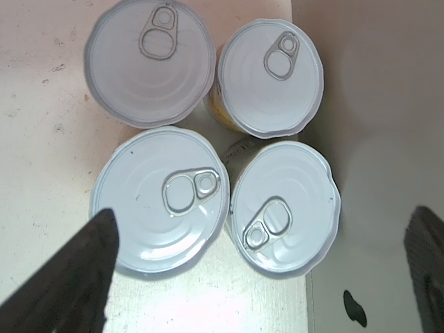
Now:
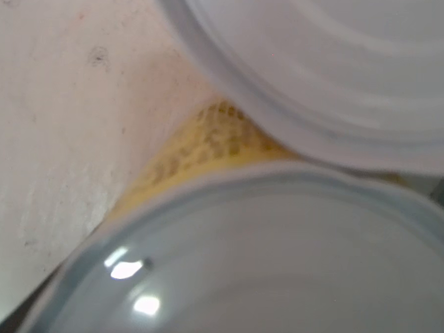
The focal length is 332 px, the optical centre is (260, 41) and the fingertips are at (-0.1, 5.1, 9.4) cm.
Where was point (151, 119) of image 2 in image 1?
[88, 148]
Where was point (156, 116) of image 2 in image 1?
[90, 146]
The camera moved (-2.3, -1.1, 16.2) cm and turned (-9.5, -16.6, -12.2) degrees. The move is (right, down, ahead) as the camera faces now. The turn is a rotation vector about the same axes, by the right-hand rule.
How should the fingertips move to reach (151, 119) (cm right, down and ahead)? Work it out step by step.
In image 1: (88, 148)
Lens distortion: small, but non-square pixels can throw off triangulation
Depth by eye ≈ 10.1 cm
Right of the camera ≈ -3.3 cm
Down from the camera ≈ 2.2 cm
Offset = (right, down, depth) − fingertips = (-3.3, 2.2, 10.1) − (-0.1, 5.1, 9.4) = (-3.2, -2.9, 0.7) cm
Between the fingers? no
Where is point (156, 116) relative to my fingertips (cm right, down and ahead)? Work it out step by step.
In image 1: (90, 146)
Lens distortion: small, but non-square pixels can throw off triangulation
Depth by eye ≈ 10.1 cm
Right of the camera ≈ -3.2 cm
Down from the camera ≈ 2.1 cm
Offset = (right, down, depth) − fingertips = (-3.2, 2.1, 10.1) − (-0.1, 5.1, 9.4) = (-3.1, -3.0, 0.7) cm
Between the fingers? no
